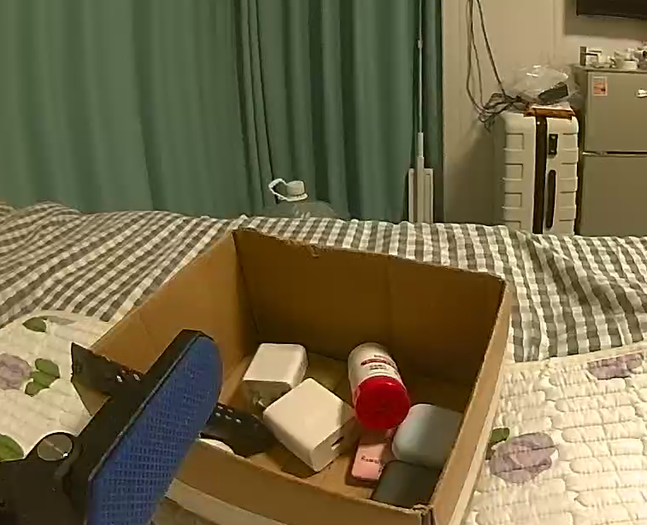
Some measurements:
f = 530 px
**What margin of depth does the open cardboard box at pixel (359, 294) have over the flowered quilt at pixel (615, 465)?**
9.9 cm

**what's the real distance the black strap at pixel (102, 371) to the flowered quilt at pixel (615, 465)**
31.9 cm

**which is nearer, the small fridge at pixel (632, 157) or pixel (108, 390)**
Pixel (108, 390)

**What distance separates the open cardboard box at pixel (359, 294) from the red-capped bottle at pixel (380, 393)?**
8.5 cm

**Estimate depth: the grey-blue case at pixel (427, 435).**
31.9 cm

